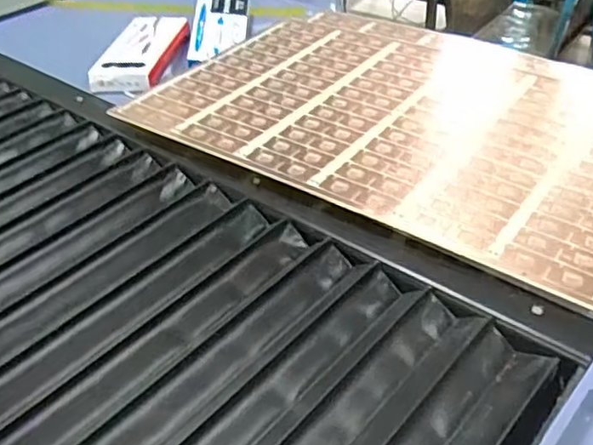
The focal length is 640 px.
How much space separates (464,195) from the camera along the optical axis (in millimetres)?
528

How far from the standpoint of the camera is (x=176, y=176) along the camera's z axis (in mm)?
612

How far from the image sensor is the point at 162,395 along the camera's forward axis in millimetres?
416

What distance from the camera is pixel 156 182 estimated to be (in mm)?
604

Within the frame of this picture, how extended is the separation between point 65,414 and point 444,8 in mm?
2039

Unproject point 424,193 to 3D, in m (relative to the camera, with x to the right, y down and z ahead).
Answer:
(0.108, -0.024, 0.533)

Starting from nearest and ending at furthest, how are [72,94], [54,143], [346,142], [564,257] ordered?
[564,257] < [346,142] < [54,143] < [72,94]

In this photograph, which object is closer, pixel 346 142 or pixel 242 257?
pixel 242 257

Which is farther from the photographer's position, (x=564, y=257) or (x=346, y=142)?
(x=346, y=142)

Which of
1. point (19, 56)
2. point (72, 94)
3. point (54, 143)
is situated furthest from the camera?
point (19, 56)

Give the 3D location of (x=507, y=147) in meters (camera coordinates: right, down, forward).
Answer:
(0.193, -0.068, 0.573)

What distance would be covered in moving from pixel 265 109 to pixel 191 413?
34.1cm

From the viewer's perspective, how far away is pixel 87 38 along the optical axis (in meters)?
1.00

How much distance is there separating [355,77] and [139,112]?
0.753ft

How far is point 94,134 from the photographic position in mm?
699

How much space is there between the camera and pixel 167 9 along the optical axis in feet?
3.53

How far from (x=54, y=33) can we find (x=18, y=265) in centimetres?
56.3

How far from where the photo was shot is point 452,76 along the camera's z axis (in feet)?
2.22

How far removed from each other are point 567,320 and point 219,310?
25.8cm

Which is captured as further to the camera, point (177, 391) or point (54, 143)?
point (54, 143)

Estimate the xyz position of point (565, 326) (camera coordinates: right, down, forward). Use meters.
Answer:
(0.187, 0.072, 0.424)

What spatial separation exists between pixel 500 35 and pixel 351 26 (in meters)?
1.74

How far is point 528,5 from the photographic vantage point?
2532 mm
